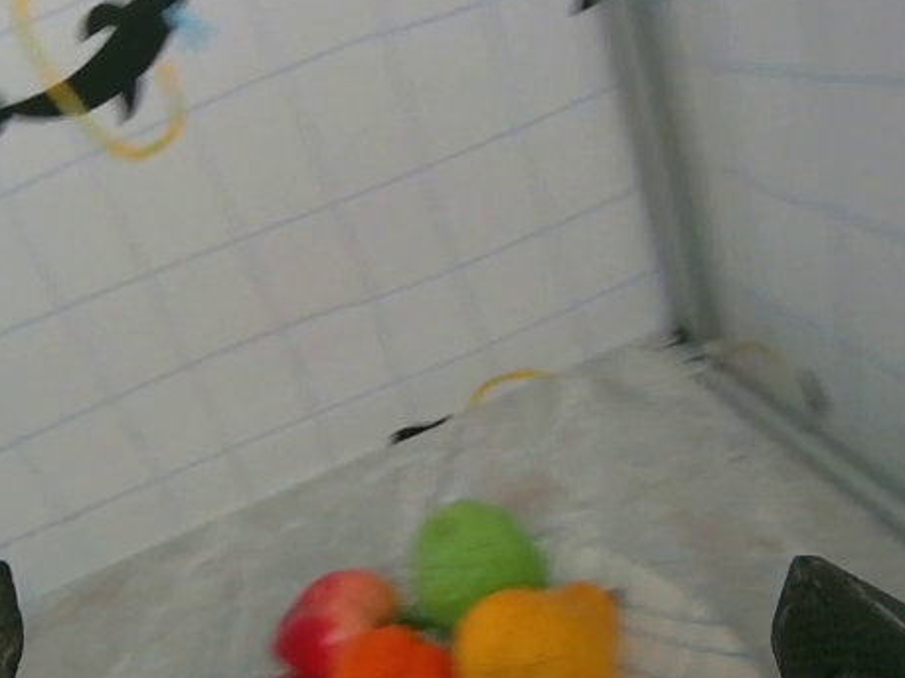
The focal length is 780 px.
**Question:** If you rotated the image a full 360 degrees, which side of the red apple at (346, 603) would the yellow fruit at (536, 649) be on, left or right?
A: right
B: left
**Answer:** A

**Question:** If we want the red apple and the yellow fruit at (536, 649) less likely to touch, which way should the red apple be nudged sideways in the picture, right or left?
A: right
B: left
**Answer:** B

